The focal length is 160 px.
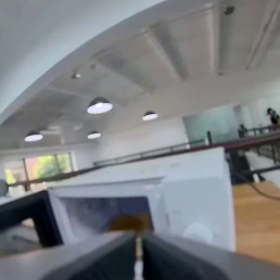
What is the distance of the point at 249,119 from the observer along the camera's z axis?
15.449 feet

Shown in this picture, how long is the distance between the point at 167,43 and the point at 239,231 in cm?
439.5

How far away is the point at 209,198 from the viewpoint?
0.184m

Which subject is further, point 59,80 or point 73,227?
point 59,80

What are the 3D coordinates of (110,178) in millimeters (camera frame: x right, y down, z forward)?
(-61, 79, 325)

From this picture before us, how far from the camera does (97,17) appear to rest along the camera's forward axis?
1.337 m

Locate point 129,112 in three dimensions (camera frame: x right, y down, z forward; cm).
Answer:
(-38.8, -105.4, 615.6)

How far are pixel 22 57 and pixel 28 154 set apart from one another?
4290 mm

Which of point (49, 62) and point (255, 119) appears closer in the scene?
point (49, 62)

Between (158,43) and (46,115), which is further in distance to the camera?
(46,115)

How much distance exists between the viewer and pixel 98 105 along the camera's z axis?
3.452 metres

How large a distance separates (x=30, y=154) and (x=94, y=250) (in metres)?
6.422

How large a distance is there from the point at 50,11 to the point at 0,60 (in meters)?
1.559

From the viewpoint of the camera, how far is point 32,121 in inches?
206.05

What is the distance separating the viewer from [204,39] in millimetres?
3728

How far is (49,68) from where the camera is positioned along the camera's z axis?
5.315 feet

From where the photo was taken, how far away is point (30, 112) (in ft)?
15.899

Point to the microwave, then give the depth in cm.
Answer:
(189, 195), 19.6 cm
